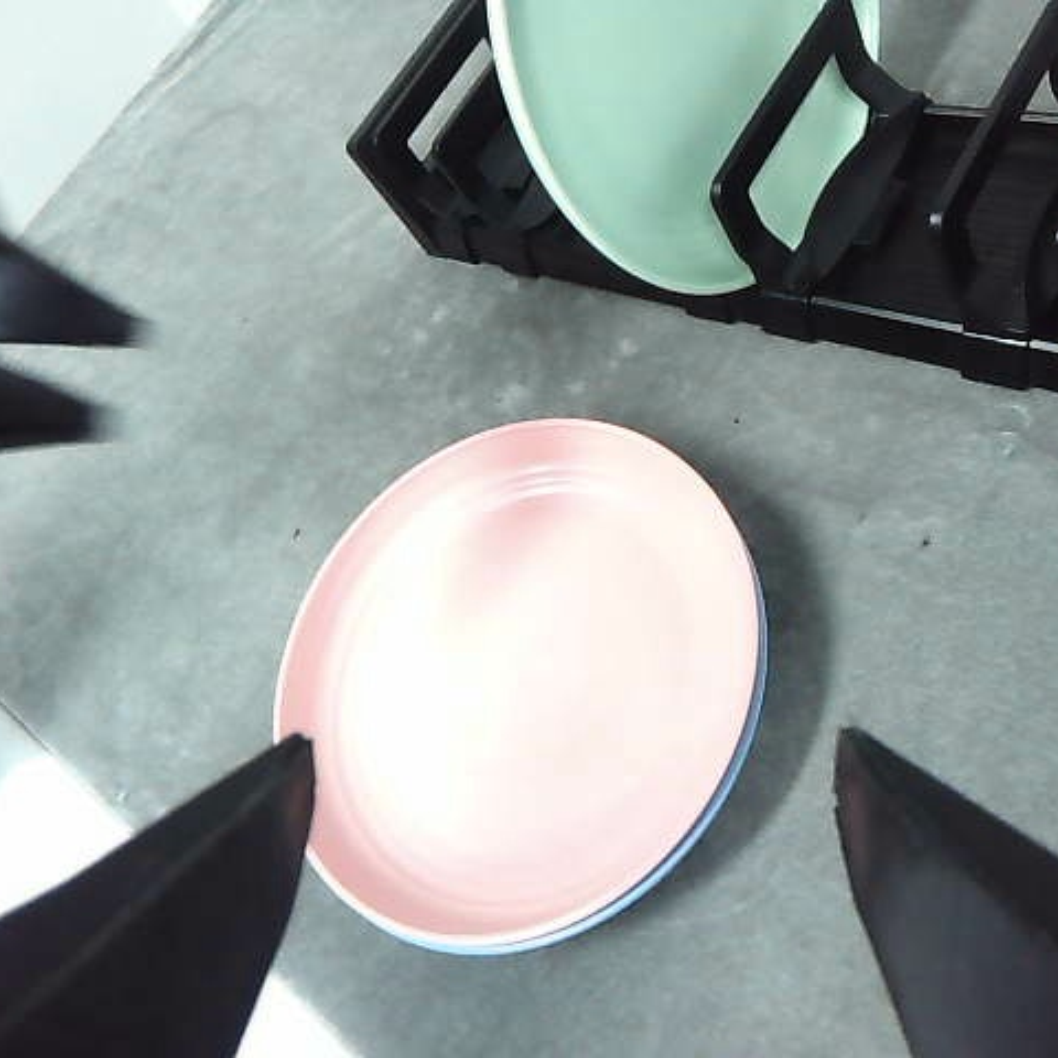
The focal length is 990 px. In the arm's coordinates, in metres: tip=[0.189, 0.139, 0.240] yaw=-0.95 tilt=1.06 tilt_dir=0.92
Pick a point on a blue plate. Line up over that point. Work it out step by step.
Blue plate: pixel (702, 825)
Spot straight below the gripper: (930, 1031)
Error right in the picture ≈ -0.053 m
Error up in the picture ≈ 0.058 m
Picture right, in the arm's axes = (cos(yaw), sin(yaw)) = (cos(-0.95), sin(-0.95)) = (0.582, -0.813)
Picture up, in the arm's axes = (-sin(yaw), cos(yaw)) = (0.813, 0.582)
Move = error right × picture right + error up × picture up = -0.053 × (0.582, -0.813) + 0.058 × (0.813, 0.582) = (0.016, 0.077) m
New position = tip + move = (0.189, 0.139) + (0.016, 0.077) = (0.205, 0.216) m
Distance to move = √(0.016² + 0.077²) = 0.079 m
Lined up before moving (within 0.02 m)? 0.079 ≥ 0.02, so no
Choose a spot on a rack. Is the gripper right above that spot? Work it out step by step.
Rack: pixel (995, 245)
Spot straight below the gripper: (930, 1031)
Error right in the picture ≈ 0.081 m
Error up in the picture ≈ 0.258 m
Picture right, in the arm's axes = (cos(yaw), sin(yaw)) = (cos(-0.95), sin(-0.95)) = (0.582, -0.813)
Picture up, in the arm's axes = (-sin(yaw), cos(yaw)) = (0.813, 0.582)
Move = error right × picture right + error up × picture up = 0.081 × (0.582, -0.813) + 0.258 × (0.813, 0.582) = (0.257, 0.084) m
New position = tip + move = (0.189, 0.139) + (0.257, 0.084) = (0.446, 0.223) m
Distance to move = √(0.257² + 0.084²) = 0.270 m
Lined up (within 0.02 m)? 0.270 ≥ 0.02, so no
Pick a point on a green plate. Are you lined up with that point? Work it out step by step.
Green plate: pixel (653, 122)
Spot straight below the gripper: (930, 1031)
Error right in the picture ≈ -0.023 m
Error up in the picture ≈ 0.308 m
Picture right, in the arm's axes = (cos(yaw), sin(yaw)) = (cos(-0.95), sin(-0.95)) = (0.582, -0.813)
Picture up, in the arm's axes = (-sin(yaw), cos(yaw)) = (0.813, 0.582)
Move = error right × picture right + error up × picture up = -0.023 × (0.582, -0.813) + 0.308 × (0.813, 0.582) = (0.237, 0.198) m
New position = tip + move = (0.189, 0.139) + (0.237, 0.198) = (0.426, 0.337) m
Distance to move = √(0.237² + 0.198²) = 0.309 m
Lined up (within 0.02 m)? 0.309 ≥ 0.02, so no
